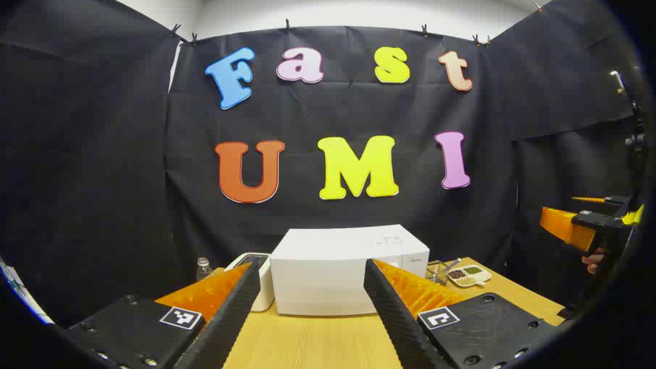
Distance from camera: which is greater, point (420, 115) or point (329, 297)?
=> point (420, 115)
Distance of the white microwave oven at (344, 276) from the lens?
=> approx. 50.4 cm
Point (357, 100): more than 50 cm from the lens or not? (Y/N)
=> Y
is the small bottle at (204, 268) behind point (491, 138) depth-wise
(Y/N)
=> N
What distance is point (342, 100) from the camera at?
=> approx. 92.7 cm
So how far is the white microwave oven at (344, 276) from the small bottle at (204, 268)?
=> approx. 33.8 cm
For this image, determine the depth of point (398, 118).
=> approx. 94.2 cm
